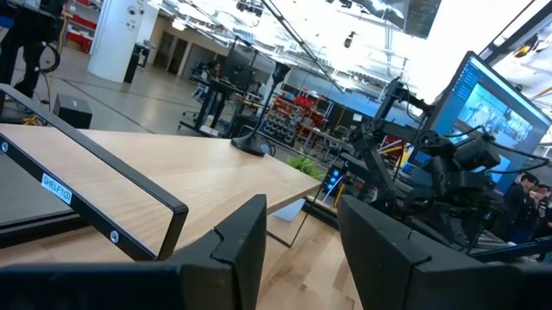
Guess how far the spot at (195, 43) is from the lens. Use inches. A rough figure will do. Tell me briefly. Depth: 172 inches.
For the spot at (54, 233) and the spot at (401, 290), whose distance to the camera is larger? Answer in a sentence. The spot at (54, 233) is further away.
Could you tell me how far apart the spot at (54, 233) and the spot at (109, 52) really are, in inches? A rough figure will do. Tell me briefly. Estimated: 158 inches.
